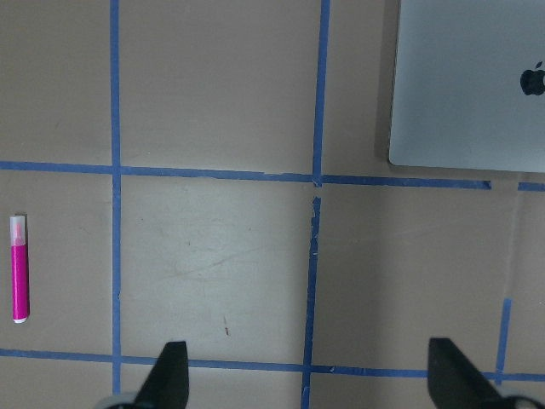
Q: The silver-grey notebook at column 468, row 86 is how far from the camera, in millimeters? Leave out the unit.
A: 446
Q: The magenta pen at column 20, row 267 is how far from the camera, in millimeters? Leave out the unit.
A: 481
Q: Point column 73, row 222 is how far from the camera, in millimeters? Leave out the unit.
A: 482
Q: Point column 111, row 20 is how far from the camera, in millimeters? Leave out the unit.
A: 452
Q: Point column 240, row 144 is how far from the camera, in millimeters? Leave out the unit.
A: 467
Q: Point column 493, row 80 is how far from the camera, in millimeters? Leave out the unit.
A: 445
